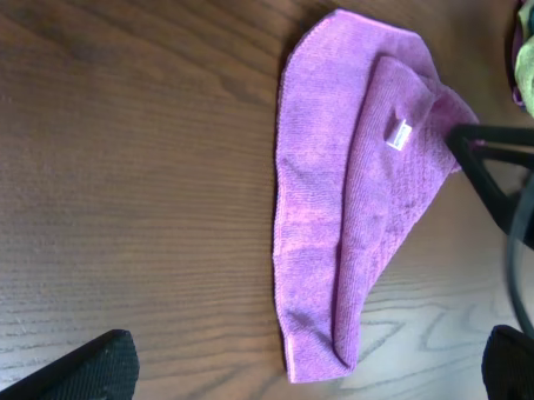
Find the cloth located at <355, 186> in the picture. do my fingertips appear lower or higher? lower
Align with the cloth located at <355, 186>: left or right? right
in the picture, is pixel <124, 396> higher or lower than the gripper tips lower
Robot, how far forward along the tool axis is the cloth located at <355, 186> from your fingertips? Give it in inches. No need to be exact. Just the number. 8
